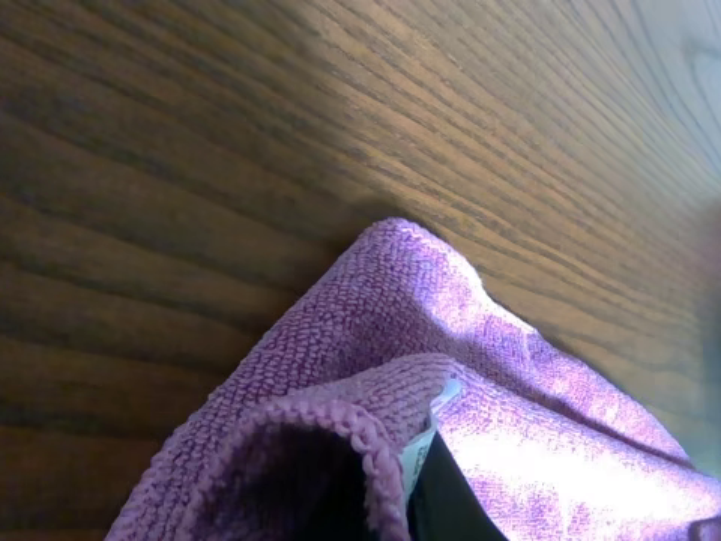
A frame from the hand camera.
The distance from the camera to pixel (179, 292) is 9.5 centimetres.
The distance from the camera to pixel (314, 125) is 11.3 centimetres.
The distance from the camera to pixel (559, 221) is 18.6 centimetres.
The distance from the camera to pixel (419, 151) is 13.5 centimetres.
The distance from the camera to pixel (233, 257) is 10.1 centimetres.
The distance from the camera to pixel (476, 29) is 15.0 centimetres.
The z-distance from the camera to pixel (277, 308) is 10.8 centimetres.
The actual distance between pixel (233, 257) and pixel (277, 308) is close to 1.5 centimetres.
